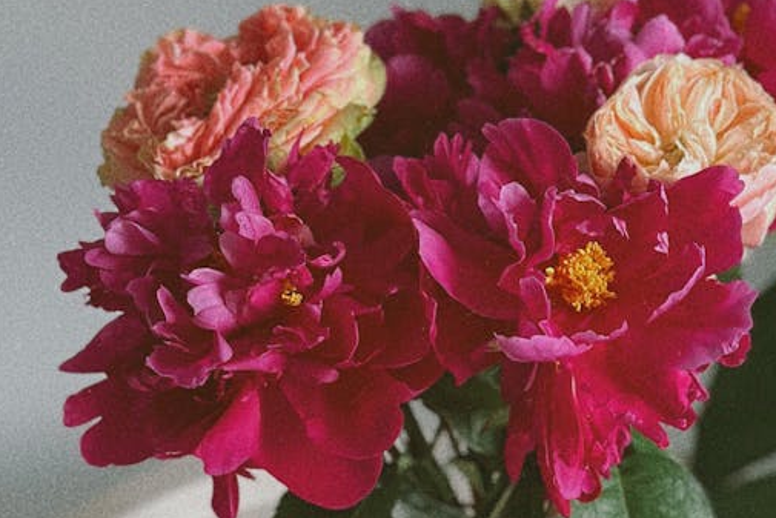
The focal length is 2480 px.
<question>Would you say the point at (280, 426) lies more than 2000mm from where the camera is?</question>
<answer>No</answer>
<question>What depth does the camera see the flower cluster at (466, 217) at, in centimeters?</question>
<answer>80.1</answer>
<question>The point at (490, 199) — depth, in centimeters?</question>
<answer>79.3</answer>
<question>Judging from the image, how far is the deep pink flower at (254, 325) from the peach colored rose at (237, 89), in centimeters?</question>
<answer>10.1</answer>
